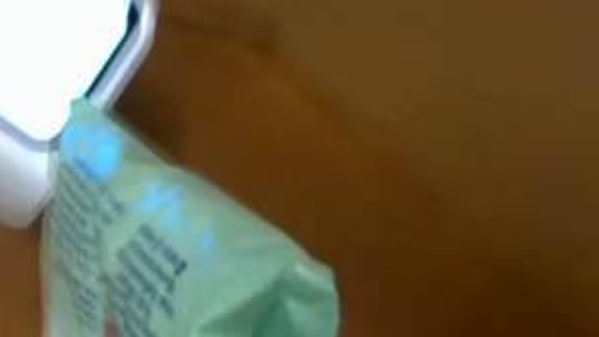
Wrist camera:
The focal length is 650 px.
Estimate how far the point at (x=140, y=80) lies from the point at (x=598, y=166) in the physical scene. Tell me briefly. -> Between the point at (x=598, y=166) and the point at (x=140, y=80), the distance is 27.6 cm.
70 cm: is the point at (x=416, y=244) farther than that from the camera? Return a boolean. -> False
Give the depth of the point at (x=356, y=204) relative to the camera. Tell me briefly. -> Seen from the camera, the point at (x=356, y=204) lies at a depth of 44.0 cm.
What is the depth value of the point at (x=598, y=166)? Tell me briefly. -> The range from the camera to the point at (x=598, y=166) is 41.9 cm.
Say how far the point at (x=350, y=328) is from the point at (x=416, y=244). Tell me briefly. -> The real-world distance between the point at (x=350, y=328) and the point at (x=416, y=244) is approximately 7.9 cm.
Can you measure the point at (x=356, y=204) to the point at (x=588, y=78)? Tell me briefly. -> The Euclidean distance from the point at (x=356, y=204) to the point at (x=588, y=78) measures 14.7 cm.
Can you tell how far the point at (x=140, y=80) is from the camera? Tell me briefly. -> The point at (x=140, y=80) has a depth from the camera of 38.5 cm.
